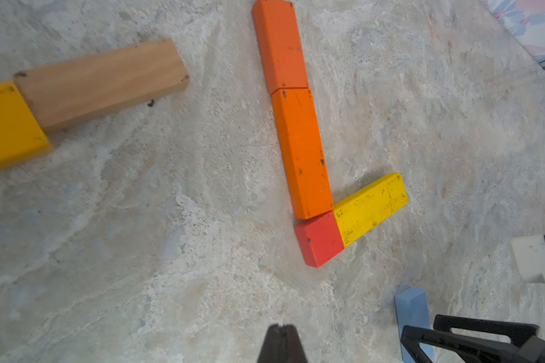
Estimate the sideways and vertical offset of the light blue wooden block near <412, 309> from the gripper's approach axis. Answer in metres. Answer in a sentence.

To center the light blue wooden block near <412, 309> on the tool axis, the gripper moves 0.119 metres right and 0.120 metres down.

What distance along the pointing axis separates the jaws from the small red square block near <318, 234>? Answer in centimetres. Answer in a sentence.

The approach-axis offset between the TCP and the small red square block near <318, 234> is 9.6 centimetres.

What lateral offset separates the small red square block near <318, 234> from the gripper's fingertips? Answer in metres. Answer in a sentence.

The off-center distance of the small red square block near <318, 234> from the gripper centerline is 0.026 metres right.

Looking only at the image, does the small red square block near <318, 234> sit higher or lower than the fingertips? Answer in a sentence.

The small red square block near <318, 234> is higher in the image.

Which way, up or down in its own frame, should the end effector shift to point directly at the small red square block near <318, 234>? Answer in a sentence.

To aim directly at the small red square block near <318, 234>, the end effector must shift, in its own frame, down.

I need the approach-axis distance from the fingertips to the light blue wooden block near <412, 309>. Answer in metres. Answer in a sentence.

The forward offset of the light blue wooden block near <412, 309> from the gripper's fingertips along the gripper's pointing direction is 0.108 metres.

